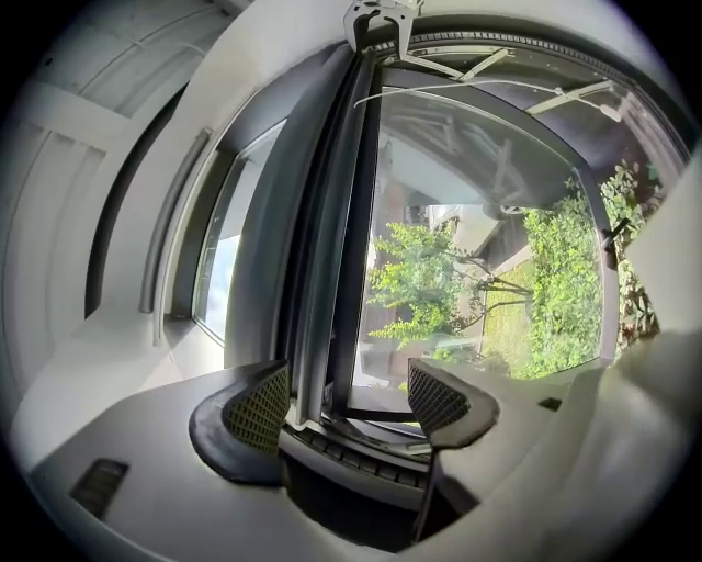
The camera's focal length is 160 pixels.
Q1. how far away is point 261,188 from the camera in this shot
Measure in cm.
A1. Approximately 13 cm

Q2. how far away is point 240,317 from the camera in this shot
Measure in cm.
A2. Approximately 12 cm

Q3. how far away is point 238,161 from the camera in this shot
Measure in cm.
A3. Approximately 54 cm

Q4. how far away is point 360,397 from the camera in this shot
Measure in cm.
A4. Approximately 17 cm

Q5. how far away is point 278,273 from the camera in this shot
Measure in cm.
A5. Approximately 13 cm

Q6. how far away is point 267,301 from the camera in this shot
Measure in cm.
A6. Approximately 12 cm

